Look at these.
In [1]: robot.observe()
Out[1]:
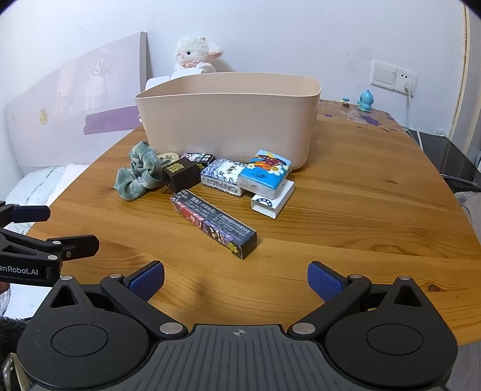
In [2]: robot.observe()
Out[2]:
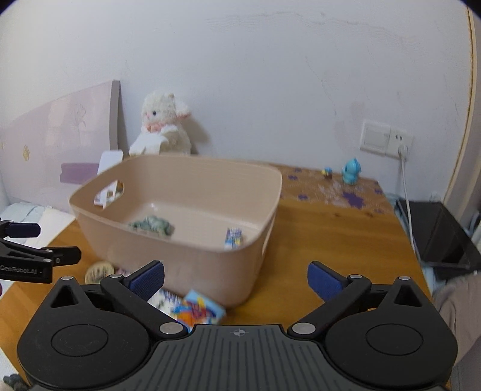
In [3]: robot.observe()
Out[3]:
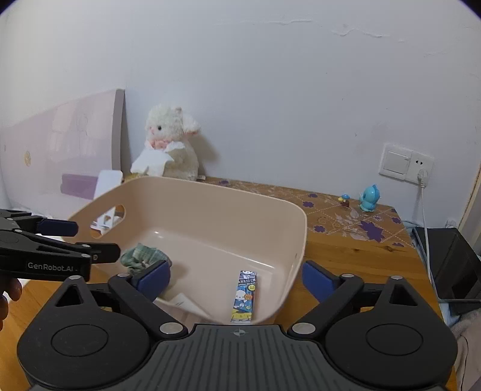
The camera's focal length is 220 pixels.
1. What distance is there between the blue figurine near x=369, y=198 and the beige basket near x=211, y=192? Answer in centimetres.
41.1cm
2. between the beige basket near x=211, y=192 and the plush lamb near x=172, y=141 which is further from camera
the plush lamb
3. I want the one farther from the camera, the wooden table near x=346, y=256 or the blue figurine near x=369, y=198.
the blue figurine
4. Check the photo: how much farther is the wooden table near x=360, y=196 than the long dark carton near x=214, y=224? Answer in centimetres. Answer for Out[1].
6.0cm
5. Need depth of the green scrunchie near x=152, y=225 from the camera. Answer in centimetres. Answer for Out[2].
38.1cm
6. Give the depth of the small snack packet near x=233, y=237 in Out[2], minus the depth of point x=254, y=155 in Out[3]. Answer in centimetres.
-25.8cm
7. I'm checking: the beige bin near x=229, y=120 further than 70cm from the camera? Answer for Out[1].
no
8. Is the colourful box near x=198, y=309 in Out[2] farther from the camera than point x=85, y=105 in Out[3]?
no
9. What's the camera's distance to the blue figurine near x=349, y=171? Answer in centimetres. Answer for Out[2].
56.4cm
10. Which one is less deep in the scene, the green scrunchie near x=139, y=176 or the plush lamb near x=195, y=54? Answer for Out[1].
the green scrunchie
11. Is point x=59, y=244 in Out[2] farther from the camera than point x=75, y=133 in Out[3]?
no
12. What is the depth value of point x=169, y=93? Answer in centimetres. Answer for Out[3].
57.3cm
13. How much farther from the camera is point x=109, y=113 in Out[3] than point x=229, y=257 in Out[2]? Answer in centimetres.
38.0cm
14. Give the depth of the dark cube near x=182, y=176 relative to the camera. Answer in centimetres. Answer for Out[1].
29.6cm
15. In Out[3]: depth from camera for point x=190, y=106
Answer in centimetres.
58.3cm
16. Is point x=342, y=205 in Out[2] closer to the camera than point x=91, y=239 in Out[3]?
no
